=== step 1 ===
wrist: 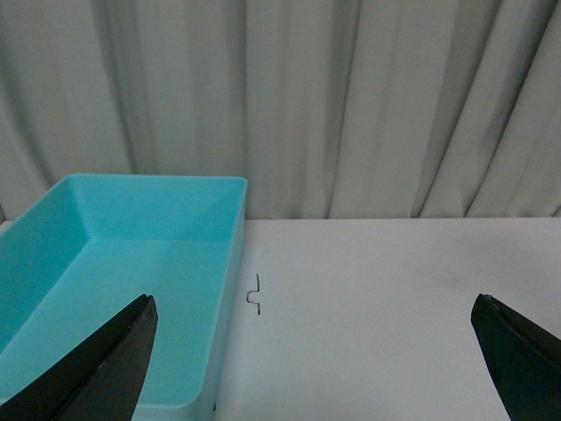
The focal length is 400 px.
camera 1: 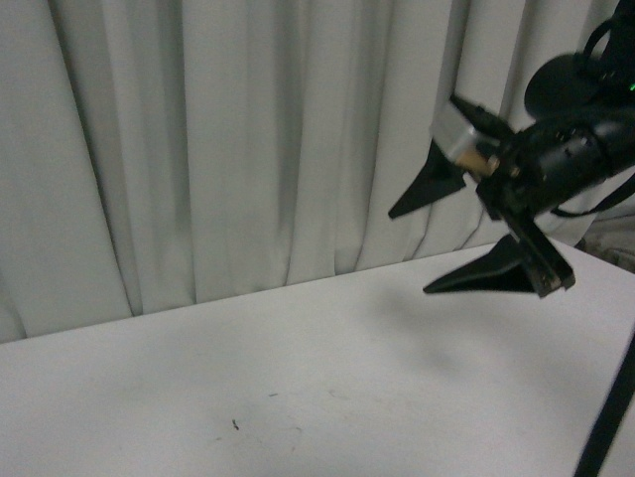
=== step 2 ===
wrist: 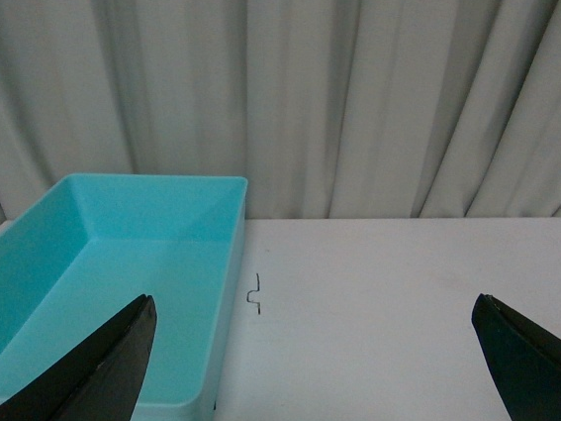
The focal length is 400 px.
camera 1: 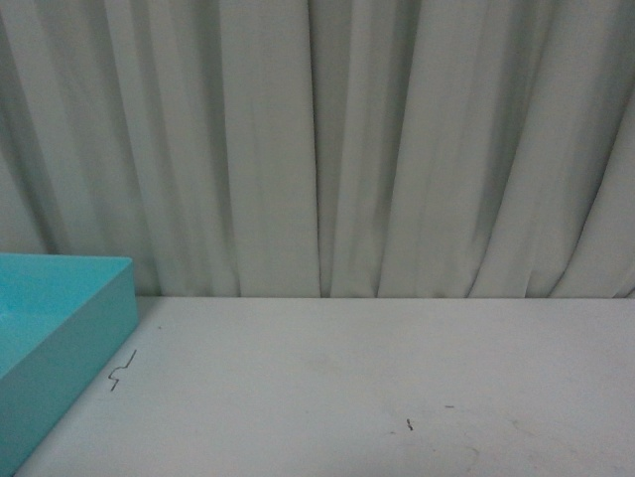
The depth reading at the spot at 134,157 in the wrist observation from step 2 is 53 centimetres.
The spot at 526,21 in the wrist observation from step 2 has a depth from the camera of 46 centimetres.
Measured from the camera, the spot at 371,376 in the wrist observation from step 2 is 38 centimetres away.
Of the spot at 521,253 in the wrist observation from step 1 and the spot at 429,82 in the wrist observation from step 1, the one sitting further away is the spot at 521,253 in the wrist observation from step 1.
